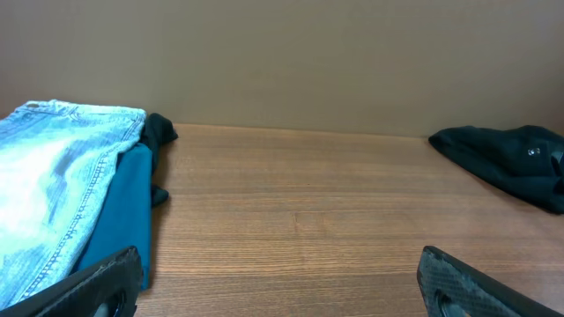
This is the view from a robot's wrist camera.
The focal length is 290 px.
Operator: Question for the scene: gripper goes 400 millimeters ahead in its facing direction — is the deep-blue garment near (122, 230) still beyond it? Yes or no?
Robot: no
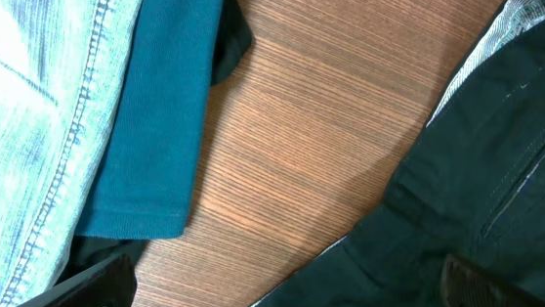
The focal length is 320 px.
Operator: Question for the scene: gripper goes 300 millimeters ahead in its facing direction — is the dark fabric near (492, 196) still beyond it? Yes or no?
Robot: no
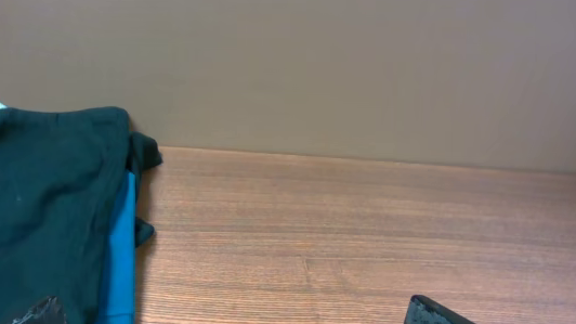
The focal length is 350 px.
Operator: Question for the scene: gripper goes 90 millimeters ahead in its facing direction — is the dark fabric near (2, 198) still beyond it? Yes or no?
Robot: yes
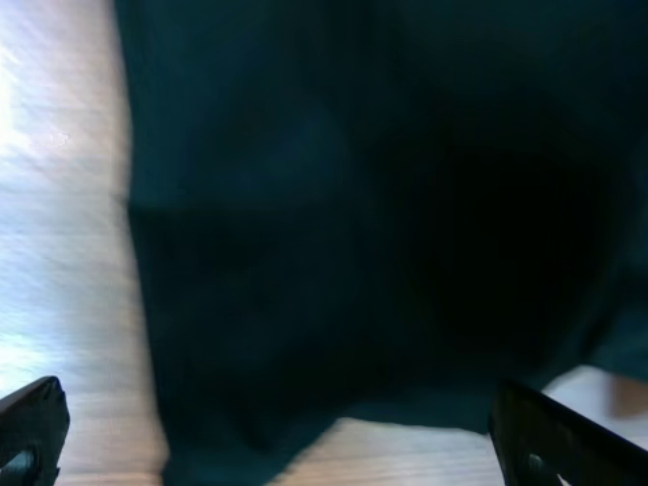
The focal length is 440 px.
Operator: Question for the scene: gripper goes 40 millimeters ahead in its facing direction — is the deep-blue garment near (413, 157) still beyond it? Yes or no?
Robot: yes
